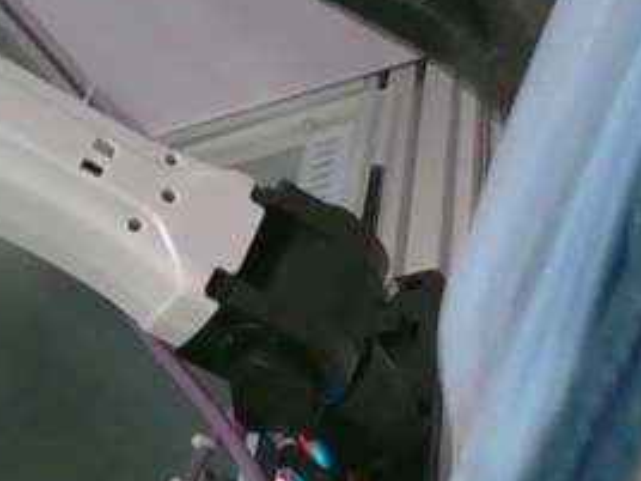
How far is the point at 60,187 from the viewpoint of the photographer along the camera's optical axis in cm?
41.0

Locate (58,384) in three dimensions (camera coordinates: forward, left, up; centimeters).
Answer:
(69.9, 15.9, -9.1)

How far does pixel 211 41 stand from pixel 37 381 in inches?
10.16

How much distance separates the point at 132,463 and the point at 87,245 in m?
0.238

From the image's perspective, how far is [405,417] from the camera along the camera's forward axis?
19.93 inches

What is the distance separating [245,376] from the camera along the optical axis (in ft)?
1.454

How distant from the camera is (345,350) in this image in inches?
17.26

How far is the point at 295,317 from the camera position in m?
0.428

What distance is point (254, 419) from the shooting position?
473 mm

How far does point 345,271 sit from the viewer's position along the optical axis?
1.462 feet

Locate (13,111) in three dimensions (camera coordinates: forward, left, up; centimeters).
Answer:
(41.1, 10.9, 4.7)

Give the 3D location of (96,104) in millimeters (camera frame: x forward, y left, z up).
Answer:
(825, 160, 102)

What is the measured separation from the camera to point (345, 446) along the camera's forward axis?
501mm

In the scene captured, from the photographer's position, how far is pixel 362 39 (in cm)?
74.2
